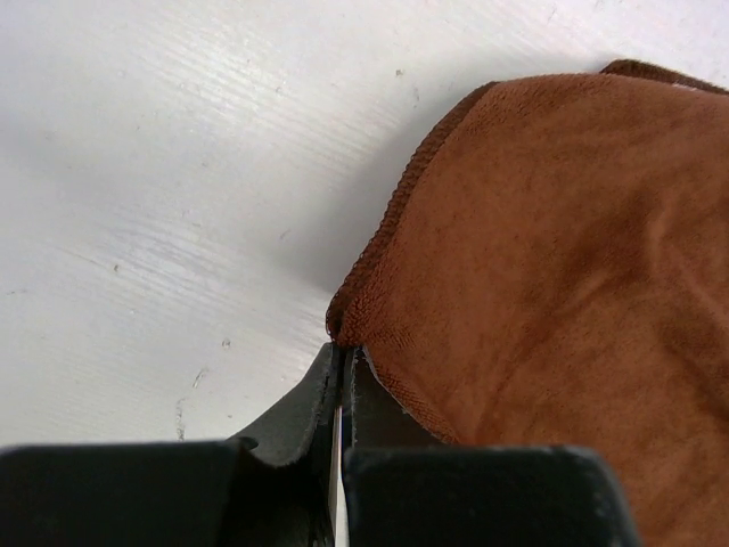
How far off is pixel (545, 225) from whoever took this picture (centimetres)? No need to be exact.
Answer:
22
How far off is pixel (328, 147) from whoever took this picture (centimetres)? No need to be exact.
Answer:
21
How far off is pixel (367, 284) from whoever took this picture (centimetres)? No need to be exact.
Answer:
18
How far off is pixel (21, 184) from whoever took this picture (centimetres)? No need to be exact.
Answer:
19
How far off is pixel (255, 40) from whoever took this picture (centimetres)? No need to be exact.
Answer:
19
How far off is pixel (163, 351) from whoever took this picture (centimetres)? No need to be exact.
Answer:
22
